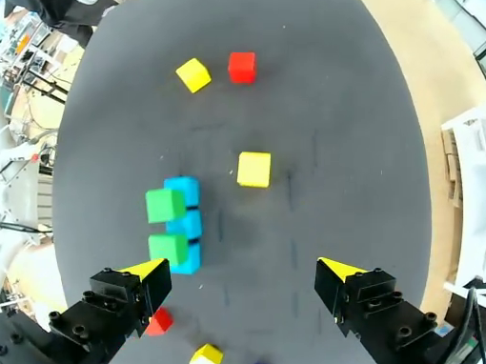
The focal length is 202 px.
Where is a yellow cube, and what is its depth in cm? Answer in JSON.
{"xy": [254, 169], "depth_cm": 20.2}
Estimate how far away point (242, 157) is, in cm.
20.3
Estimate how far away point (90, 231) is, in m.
0.251
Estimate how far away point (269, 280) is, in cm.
22.2
